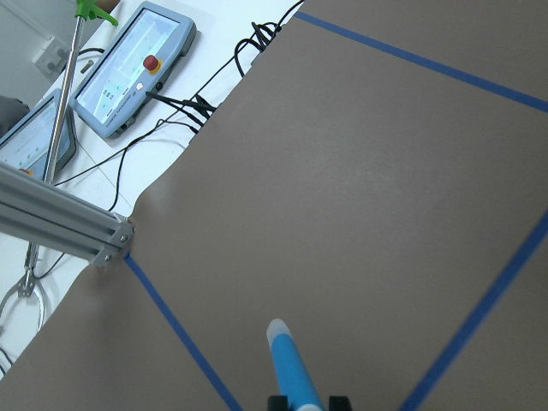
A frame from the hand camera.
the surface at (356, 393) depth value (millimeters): 356
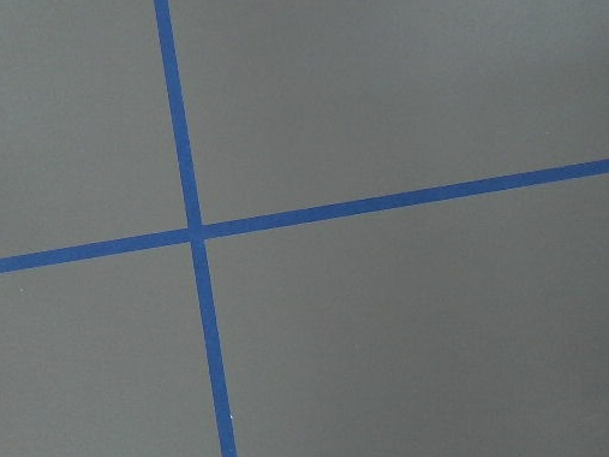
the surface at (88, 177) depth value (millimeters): 400
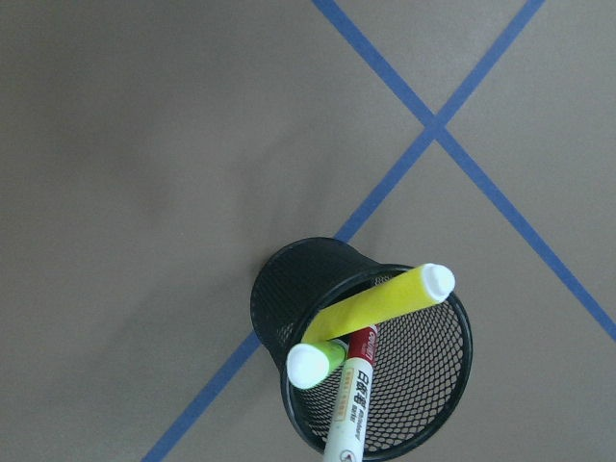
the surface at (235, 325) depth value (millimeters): 270
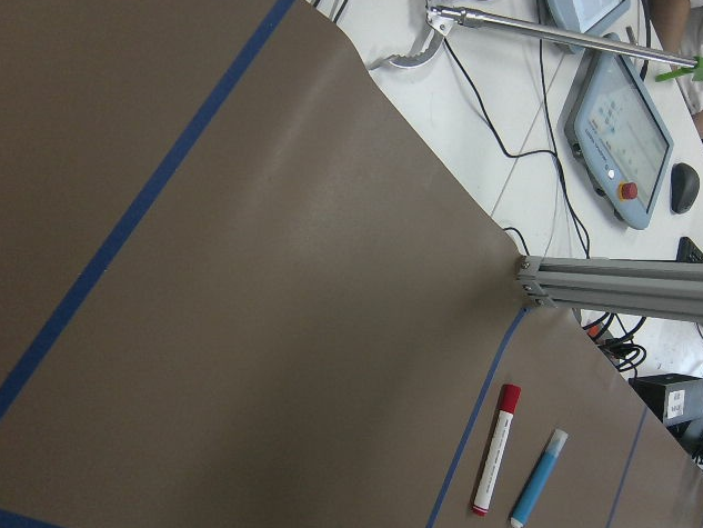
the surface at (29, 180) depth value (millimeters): 293
